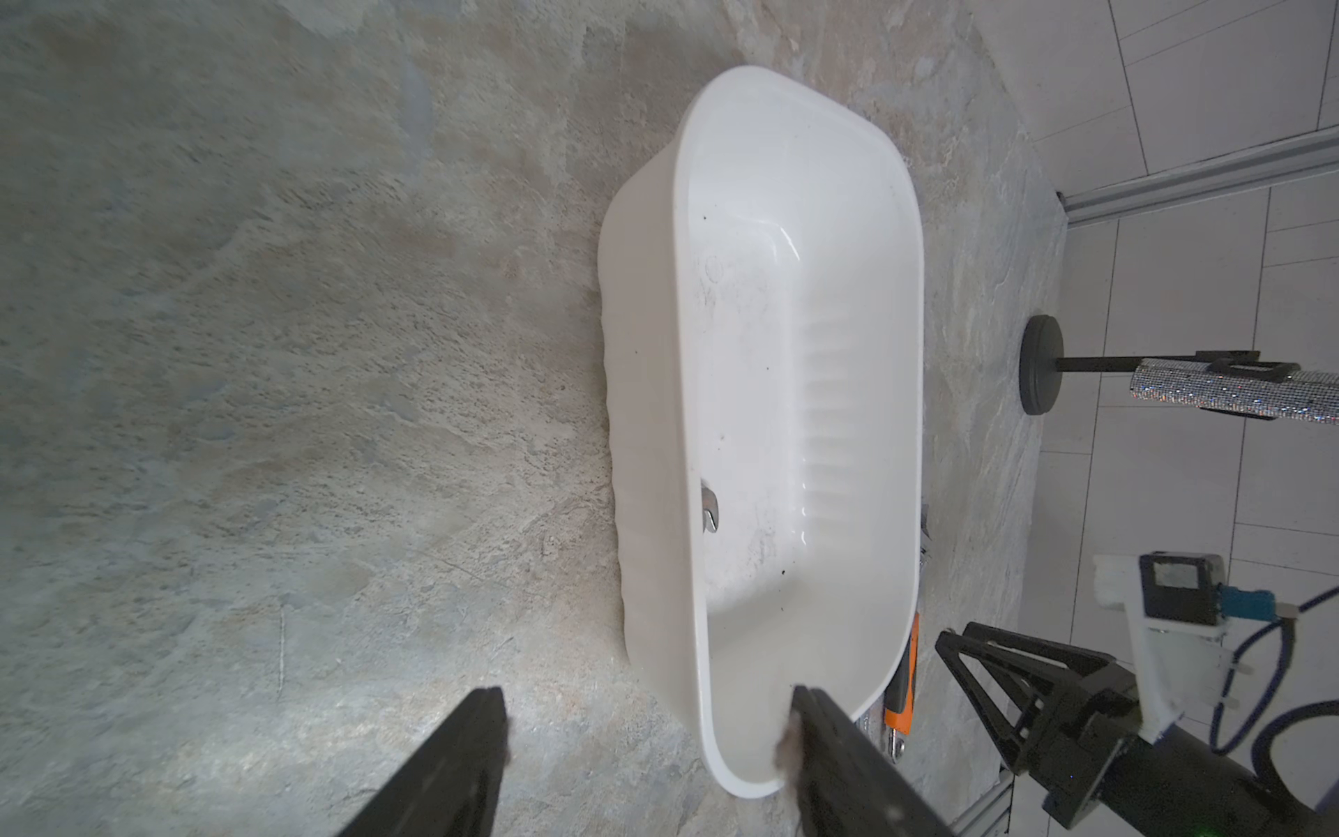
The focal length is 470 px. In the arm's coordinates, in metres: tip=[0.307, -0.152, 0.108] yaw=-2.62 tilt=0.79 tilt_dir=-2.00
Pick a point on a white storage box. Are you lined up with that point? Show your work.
White storage box: at (754, 363)
Going straight down, the gripper lands at: (487, 573)
Error right in the image ≈ 0.134 m
Error up in the image ≈ 0.076 m
Image right, in the arm's axes = (cos(yaw), sin(yaw)) = (cos(-2.62), sin(-2.62)) = (-0.867, -0.498)
Image up, in the arm's axes = (-sin(yaw), cos(yaw)) = (0.498, -0.867)
Move = error right × image right + error up × image up = 0.134 × (-0.867, -0.498) + 0.076 × (0.498, -0.867) = (-0.078, -0.133) m
New position = tip + move = (0.307, -0.152) + (-0.078, -0.133) = (0.229, -0.285) m
Distance to move = √((-0.078)² + (-0.133)²) = 0.154 m
Lined up (within 0.02 m)? 0.154 ≥ 0.02, so no
